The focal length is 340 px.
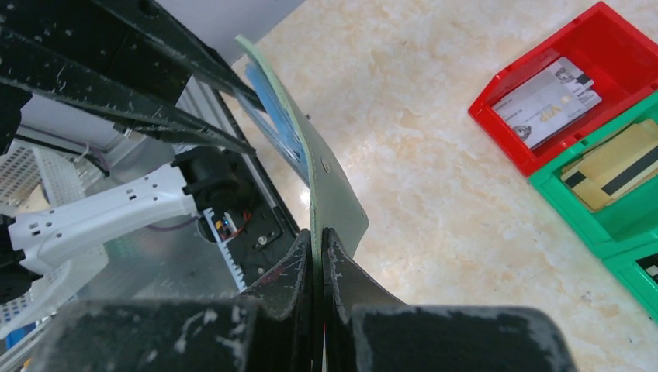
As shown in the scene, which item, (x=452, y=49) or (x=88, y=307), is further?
(x=452, y=49)

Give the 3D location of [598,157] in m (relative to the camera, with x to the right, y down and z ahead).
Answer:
(0.335, -0.038, 0.413)

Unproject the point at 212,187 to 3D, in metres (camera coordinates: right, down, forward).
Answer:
(-0.160, -0.002, 0.463)

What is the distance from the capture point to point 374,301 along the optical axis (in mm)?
74

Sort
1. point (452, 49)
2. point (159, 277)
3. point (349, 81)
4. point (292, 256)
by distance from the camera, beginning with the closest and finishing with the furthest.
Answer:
point (292, 256)
point (452, 49)
point (349, 81)
point (159, 277)

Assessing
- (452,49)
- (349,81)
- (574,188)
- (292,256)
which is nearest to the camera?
(292,256)

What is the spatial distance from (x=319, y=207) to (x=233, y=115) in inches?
22.14

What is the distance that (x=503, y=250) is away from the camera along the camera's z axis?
0.443 meters

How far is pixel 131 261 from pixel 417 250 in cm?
54.1

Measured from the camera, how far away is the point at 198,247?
0.603 meters

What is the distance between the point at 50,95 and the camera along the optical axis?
152 mm

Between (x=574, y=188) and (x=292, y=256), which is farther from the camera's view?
(x=574, y=188)

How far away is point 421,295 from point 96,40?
44.8cm

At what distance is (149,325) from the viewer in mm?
32

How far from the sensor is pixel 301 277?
9.1 cm

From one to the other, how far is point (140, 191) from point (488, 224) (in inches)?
18.34

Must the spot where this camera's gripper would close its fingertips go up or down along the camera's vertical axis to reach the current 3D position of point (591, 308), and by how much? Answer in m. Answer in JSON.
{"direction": "down", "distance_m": 0.124}

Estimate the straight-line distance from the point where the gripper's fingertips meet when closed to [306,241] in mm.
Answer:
27

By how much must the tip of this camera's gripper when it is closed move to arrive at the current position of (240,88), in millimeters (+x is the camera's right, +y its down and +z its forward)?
(-44, -75, 35)

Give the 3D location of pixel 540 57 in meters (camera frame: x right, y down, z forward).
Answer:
(0.262, -0.162, 0.412)

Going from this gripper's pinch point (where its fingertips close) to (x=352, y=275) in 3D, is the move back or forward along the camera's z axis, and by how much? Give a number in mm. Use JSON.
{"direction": "back", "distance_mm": 58}

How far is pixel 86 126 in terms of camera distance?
664mm

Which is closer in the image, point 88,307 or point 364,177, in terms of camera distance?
point 88,307

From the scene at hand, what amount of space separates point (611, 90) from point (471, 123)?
17.2 cm

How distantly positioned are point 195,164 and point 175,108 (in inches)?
12.37

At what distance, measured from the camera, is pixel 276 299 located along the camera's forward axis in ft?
0.243

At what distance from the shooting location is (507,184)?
0.457 metres
